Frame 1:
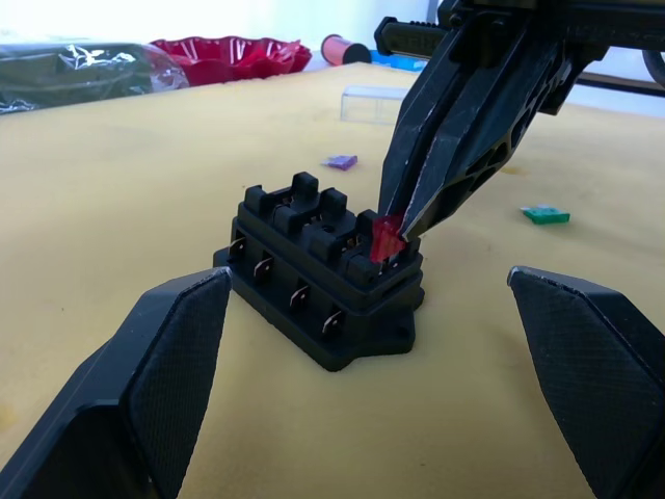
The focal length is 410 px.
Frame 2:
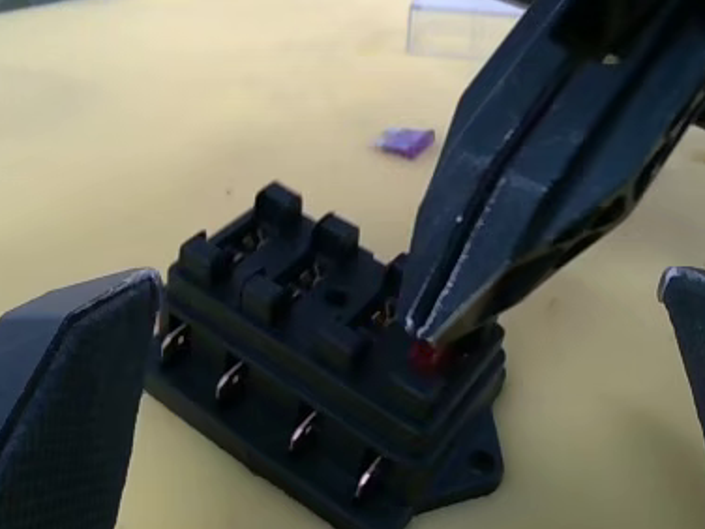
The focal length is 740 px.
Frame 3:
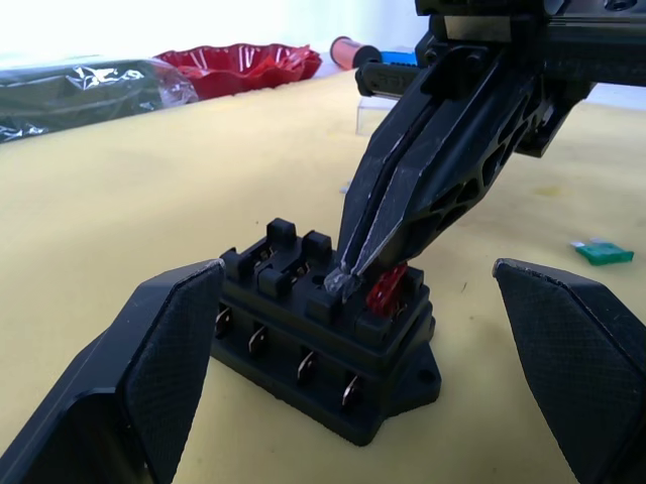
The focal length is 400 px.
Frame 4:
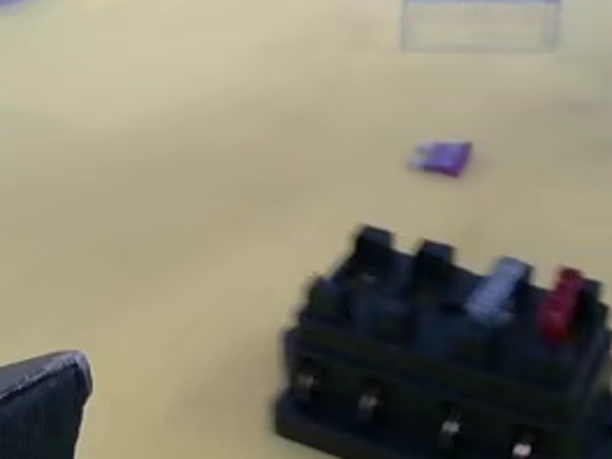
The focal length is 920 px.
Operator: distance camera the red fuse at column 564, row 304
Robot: 18.5 cm.
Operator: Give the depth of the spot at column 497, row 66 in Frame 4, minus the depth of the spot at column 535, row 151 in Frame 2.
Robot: 27.6 cm.
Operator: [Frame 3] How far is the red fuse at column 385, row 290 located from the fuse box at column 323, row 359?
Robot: 2.7 cm.
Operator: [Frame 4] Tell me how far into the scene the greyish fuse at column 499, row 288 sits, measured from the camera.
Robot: 19.4 cm.
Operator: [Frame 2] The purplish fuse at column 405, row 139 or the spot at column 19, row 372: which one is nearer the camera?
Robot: The spot at column 19, row 372.
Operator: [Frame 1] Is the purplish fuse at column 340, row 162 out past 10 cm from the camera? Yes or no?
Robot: Yes.
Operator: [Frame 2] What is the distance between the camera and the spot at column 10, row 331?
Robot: 7.4 cm.
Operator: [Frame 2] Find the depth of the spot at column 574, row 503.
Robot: 14.0 cm.
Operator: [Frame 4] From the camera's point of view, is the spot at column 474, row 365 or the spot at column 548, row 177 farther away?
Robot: The spot at column 548, row 177.
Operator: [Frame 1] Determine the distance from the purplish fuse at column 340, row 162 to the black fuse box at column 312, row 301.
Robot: 15.1 cm.
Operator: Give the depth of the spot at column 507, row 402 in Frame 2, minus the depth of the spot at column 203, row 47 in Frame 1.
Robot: -51.0 cm.
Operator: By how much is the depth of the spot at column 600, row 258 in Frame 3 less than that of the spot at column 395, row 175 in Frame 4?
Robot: 13.7 cm.
